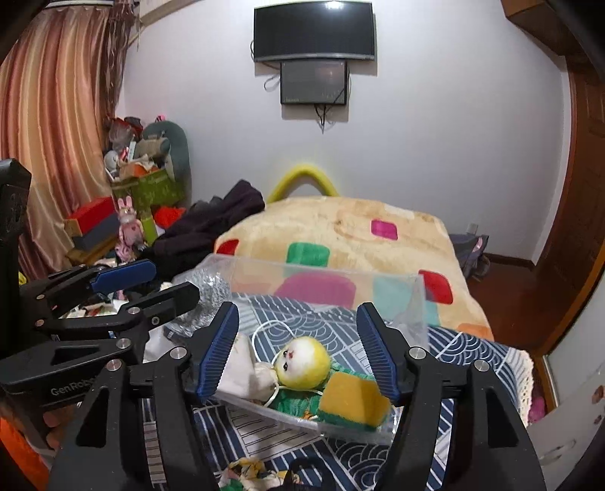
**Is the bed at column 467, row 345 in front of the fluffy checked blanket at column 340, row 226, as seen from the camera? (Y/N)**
Y

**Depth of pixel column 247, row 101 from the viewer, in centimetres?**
128.0 centimetres

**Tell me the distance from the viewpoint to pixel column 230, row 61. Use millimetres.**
1128 millimetres

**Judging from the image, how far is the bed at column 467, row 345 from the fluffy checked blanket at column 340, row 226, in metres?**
0.518 metres

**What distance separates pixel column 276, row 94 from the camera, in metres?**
1.228 metres

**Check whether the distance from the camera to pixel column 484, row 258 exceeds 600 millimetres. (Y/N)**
Y

